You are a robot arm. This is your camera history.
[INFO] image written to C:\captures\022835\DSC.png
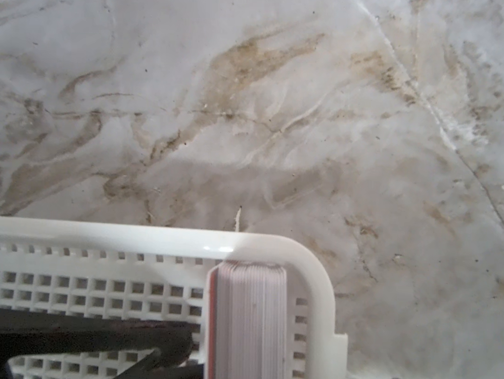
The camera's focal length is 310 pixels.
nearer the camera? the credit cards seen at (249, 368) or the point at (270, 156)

the credit cards seen at (249, 368)

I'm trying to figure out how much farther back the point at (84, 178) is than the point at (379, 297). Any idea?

around 1.8 inches

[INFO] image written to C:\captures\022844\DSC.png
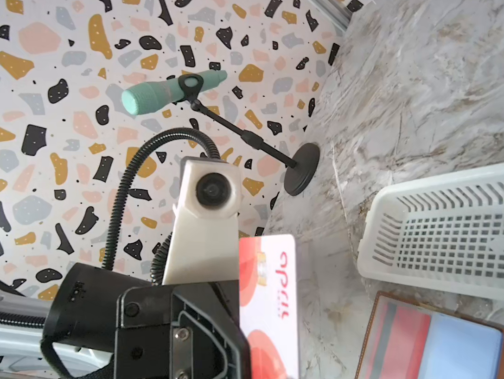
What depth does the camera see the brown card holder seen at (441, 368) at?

around 9.4 inches

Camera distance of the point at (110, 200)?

around 28.9 inches

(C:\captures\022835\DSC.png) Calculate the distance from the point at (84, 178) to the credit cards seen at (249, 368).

around 5.3 inches

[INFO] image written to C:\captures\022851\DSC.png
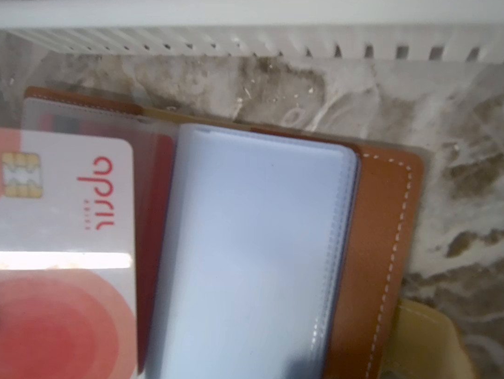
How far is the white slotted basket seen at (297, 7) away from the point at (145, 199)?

around 3.2 inches

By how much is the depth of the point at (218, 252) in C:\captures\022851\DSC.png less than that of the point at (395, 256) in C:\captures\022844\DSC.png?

9.4 inches

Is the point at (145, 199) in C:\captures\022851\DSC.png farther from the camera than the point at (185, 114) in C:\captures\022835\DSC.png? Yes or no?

no

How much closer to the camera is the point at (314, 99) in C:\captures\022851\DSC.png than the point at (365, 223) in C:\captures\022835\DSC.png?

1.0 inches

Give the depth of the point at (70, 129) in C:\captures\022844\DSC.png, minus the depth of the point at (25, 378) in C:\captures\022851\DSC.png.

23.9 inches

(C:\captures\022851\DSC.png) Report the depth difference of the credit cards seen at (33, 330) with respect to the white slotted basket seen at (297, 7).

around 1.4 inches

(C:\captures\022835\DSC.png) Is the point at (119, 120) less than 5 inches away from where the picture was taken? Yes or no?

no

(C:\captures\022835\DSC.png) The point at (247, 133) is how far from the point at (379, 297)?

around 3.7 inches

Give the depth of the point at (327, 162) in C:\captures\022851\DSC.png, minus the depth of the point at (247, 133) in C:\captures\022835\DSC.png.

-2.4 inches

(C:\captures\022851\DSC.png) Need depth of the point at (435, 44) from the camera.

around 3.3 inches

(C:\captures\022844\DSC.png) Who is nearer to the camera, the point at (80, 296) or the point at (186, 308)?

the point at (186, 308)

